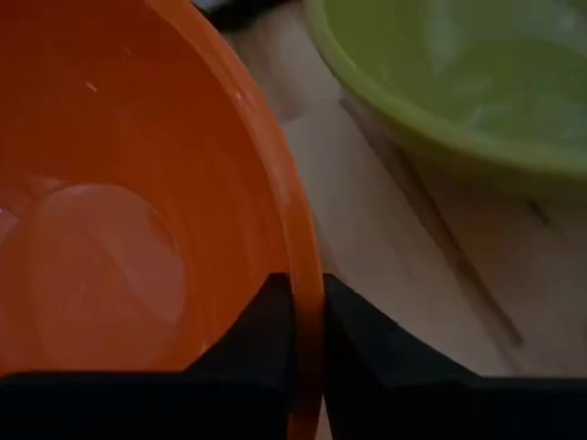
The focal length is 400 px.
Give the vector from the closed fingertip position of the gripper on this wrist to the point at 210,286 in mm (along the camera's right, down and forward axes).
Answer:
(-29, 3, 19)

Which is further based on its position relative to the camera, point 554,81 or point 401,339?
point 554,81

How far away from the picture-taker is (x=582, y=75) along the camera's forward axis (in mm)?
203

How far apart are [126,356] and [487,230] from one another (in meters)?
0.155

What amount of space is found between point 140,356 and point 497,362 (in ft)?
0.437

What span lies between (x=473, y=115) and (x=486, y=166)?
0.088 metres

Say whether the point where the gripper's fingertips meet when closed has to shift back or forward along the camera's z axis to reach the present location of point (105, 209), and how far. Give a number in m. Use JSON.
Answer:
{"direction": "forward", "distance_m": 0.036}

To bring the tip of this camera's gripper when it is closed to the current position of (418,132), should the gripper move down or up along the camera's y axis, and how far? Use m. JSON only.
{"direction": "up", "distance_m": 0.046}

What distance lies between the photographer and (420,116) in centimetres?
12.8

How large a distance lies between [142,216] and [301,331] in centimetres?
8.4

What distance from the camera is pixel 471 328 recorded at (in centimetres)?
16.5

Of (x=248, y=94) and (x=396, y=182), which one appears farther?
(x=396, y=182)

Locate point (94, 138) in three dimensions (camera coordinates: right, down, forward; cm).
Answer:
(-7.2, -3.0, 14.0)

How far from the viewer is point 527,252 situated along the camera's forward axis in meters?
0.174

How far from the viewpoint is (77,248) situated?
146 millimetres

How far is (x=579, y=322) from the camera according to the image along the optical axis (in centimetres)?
16.0

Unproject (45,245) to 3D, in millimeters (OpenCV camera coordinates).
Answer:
(-96, 10, 148)

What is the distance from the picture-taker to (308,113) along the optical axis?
0.736 ft

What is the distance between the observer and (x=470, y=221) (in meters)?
0.183

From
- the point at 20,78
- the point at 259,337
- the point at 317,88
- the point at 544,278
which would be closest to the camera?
the point at 259,337

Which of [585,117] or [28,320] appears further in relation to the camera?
[585,117]

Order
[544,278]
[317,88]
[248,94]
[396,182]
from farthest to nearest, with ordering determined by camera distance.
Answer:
[317,88]
[396,182]
[544,278]
[248,94]

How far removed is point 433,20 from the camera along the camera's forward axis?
226 millimetres

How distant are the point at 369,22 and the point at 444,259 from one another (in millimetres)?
113

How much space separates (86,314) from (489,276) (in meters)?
0.160

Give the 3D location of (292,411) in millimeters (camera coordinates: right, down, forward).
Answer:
(0, 40, 82)

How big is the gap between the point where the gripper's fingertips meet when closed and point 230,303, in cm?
2.6
